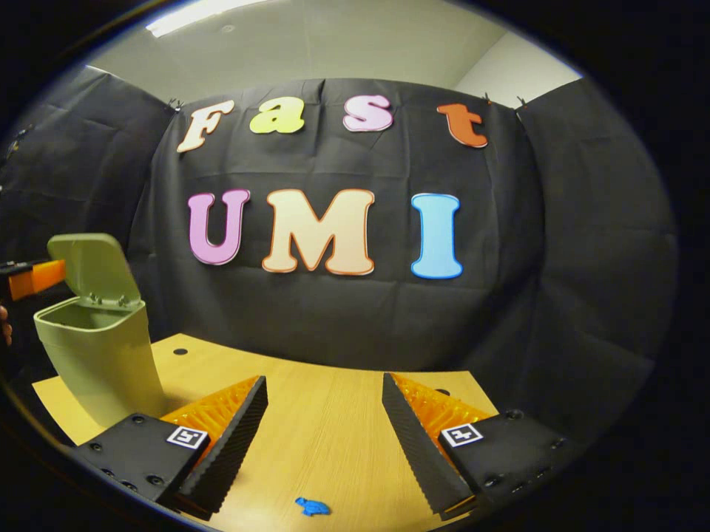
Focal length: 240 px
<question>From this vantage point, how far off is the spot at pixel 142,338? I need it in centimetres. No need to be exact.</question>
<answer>25 cm</answer>
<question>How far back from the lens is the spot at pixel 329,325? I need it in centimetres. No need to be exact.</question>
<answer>65 cm</answer>
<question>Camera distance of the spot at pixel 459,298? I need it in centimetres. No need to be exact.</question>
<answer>62 cm</answer>
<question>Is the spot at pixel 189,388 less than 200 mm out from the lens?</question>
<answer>Nope</answer>
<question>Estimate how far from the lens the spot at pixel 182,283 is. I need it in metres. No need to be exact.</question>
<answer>0.70 m</answer>
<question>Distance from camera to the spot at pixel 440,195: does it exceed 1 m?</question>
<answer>Nope</answer>
